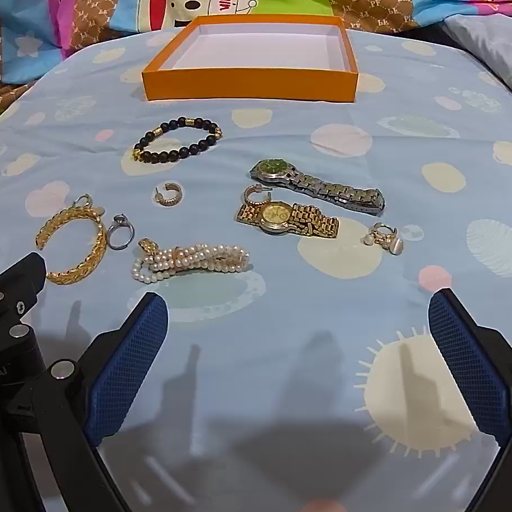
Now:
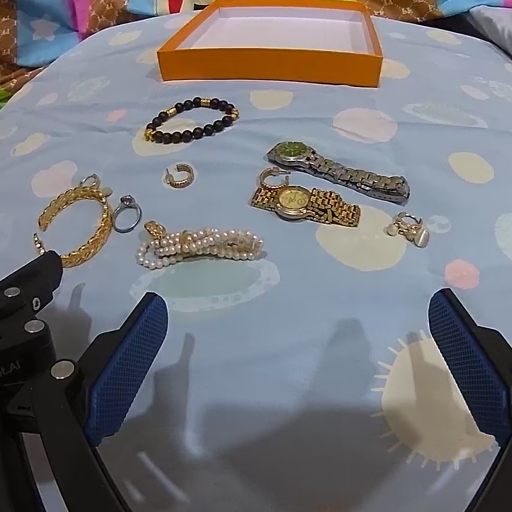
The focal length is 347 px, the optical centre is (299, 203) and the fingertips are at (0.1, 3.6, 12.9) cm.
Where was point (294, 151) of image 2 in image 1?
[275, 168]
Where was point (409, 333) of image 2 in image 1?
[390, 334]
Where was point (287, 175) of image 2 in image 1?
[269, 191]
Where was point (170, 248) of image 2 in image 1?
[163, 264]
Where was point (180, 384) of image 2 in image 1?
[187, 391]
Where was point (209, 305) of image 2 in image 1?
[202, 315]
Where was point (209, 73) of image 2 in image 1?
[192, 93]
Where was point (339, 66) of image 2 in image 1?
[316, 83]
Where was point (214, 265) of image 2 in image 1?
[204, 278]
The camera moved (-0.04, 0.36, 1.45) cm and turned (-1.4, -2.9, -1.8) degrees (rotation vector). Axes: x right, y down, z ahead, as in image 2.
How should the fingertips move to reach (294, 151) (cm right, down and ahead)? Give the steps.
Same point in image 1: (275, 168)
Lens distortion: small
With the camera's turn undone = (275, 168) rotated by (1.4, 2.9, 1.8) degrees = (294, 159)
Parallax in y = 159 − 151 = 8 px, too small to triangulate
Depth by eye ≈ 22.3 cm
Right of the camera = (x − centre x) × depth ÷ focal length = (294 − 299) × 22.3 ÷ 347 = -0.3 cm
Down from the camera = (y − centre y) × depth ÷ focal length = (151 − 203) × 22.3 ÷ 347 = -3.3 cm
Offset = (right, down, depth) − fingertips = (-0.3, -3.3, 22.3) − (0.1, 3.6, 12.9) = (-0.4, -6.9, 9.4) cm
Is that point where the fingertips would close? no
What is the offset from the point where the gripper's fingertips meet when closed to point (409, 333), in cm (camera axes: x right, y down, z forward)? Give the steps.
Same point in image 1: (390, 334)
Lens distortion: too large to triangulate
Depth by eye ≈ 14.4 cm
Right of the camera ≈ 5.0 cm
Down from the camera ≈ 5.9 cm
Offset = (right, down, depth) − fingertips = (5.0, 5.9, 14.4) − (0.1, 3.6, 12.9) = (4.9, 2.3, 1.5) cm
Is that point where the fingertips would close? no
